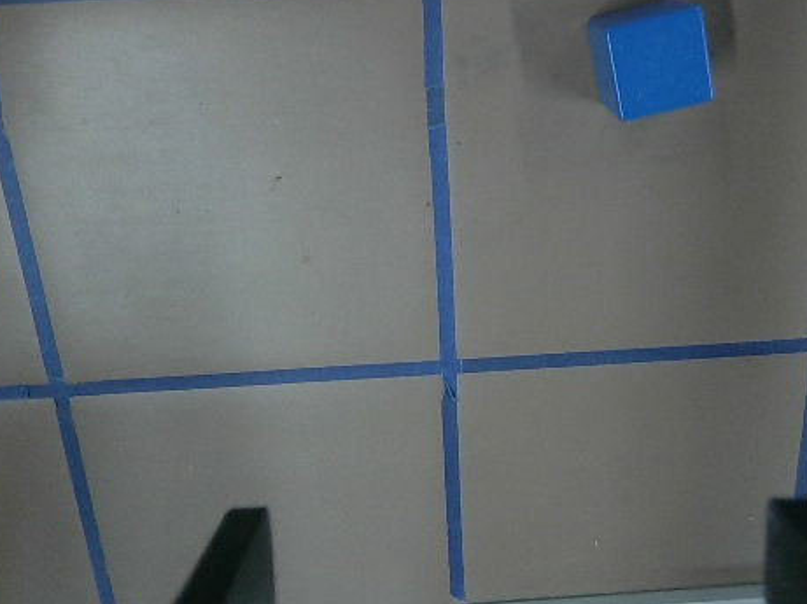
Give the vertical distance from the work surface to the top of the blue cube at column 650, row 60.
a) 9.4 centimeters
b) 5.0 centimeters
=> b) 5.0 centimeters
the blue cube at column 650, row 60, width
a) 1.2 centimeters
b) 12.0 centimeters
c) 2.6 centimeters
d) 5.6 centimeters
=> d) 5.6 centimeters
